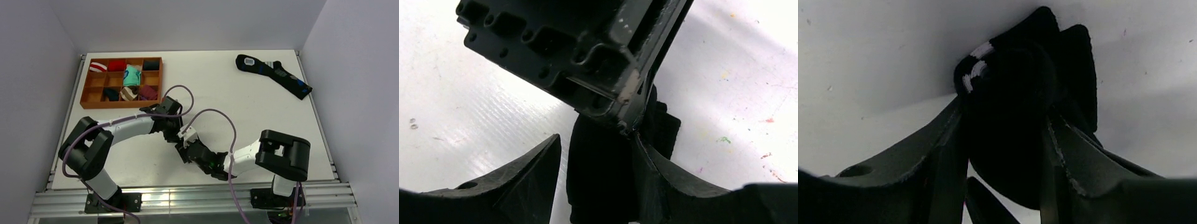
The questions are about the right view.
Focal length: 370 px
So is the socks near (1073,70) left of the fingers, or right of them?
The answer is right.
